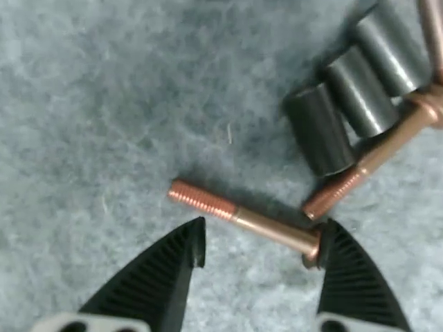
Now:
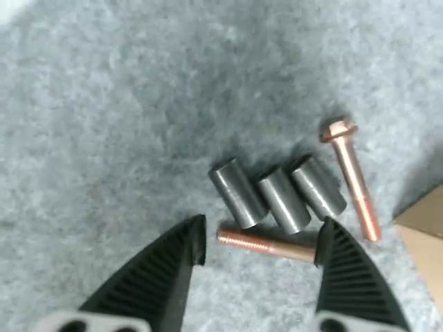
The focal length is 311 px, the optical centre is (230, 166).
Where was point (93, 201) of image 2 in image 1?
[87, 56]
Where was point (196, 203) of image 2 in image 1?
[227, 66]
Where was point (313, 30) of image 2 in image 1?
out of view
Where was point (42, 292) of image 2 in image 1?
[29, 177]
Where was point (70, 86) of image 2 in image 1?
out of view
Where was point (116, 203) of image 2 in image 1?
[119, 61]
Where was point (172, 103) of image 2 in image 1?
out of view
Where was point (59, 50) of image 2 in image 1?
out of view
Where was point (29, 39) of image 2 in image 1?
out of view
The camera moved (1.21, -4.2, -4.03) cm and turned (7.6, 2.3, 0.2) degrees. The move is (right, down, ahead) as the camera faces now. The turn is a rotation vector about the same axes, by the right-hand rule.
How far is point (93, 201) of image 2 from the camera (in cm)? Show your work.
Same point in image 1: (87, 56)
Lens distortion: small
With the camera's turn undone = (87, 56) rotated by (-7.6, -2.3, -0.2) degrees = (77, 99)
Parallax in y = 99 - 201 = -102 px
Pixels from centre = 99 - 166 = -67 px
Depth = (focal length * move down - pixels from centre * move ahead) / parallax = (311 * (-4.2) - (-67) * (-4.03)) / (-102) = (-1306.2 - 270.01) / (-102) = -1576.21 / (-102) = 15.5 cm
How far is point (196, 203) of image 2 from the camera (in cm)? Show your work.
Same point in image 1: (227, 66)
Lens distortion: small
With the camera's turn undone = (227, 66) rotated by (-7.6, -2.3, -0.2) degrees = (215, 110)
Parallax in y = 110 - 203 = -93 px
Pixels from centre = 110 - 166 = -56 px
Depth = (focal length * move down - pixels from centre * move ahead) / parallax = (311 * (-4.2) - (-56) * (-4.03)) / (-93) = (-1306.2 - 225.68) / (-93) = -1531.88 / (-93) = 16.5 cm
